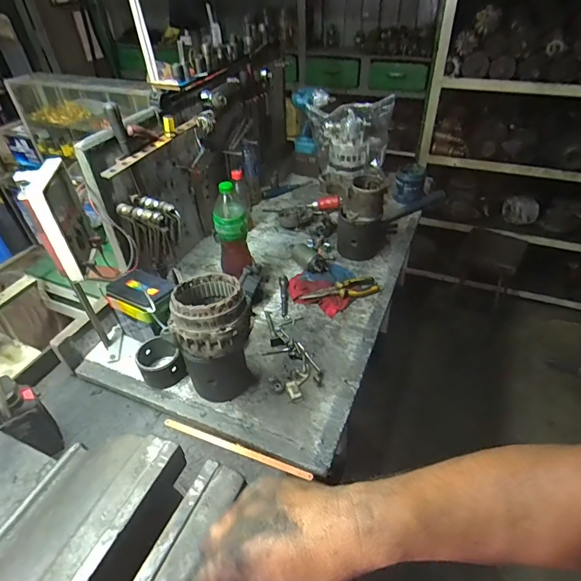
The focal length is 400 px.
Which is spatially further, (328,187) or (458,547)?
(328,187)

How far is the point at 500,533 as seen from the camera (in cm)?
30.6

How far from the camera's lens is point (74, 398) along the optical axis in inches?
34.36

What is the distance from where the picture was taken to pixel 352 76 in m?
2.02

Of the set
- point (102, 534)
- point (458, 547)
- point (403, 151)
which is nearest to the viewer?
point (458, 547)

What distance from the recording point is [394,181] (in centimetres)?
139.0

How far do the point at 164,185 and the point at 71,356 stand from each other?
1.492 ft

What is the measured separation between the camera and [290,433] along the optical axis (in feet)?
2.46

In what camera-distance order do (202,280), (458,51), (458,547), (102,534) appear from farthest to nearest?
1. (458,51)
2. (202,280)
3. (102,534)
4. (458,547)

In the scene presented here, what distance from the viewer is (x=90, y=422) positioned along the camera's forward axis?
835 millimetres

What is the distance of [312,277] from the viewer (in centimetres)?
105.9

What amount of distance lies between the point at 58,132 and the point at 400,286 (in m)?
1.87

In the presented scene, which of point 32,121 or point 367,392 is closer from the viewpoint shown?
point 32,121

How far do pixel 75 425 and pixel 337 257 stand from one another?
0.76 meters

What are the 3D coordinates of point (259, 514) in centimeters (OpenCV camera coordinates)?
(-2.5, 17.5, 31.2)

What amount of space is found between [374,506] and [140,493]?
26.6 cm

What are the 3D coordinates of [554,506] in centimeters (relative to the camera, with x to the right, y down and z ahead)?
(20.3, 16.6, 30.7)

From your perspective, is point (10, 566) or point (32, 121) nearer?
point (10, 566)

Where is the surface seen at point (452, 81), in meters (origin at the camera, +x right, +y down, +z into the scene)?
(0.675, -0.874, 1.668)

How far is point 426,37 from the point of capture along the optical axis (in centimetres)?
171.3

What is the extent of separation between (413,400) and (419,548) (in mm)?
1792

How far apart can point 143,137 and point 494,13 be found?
1394 millimetres

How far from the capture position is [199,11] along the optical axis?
2147mm
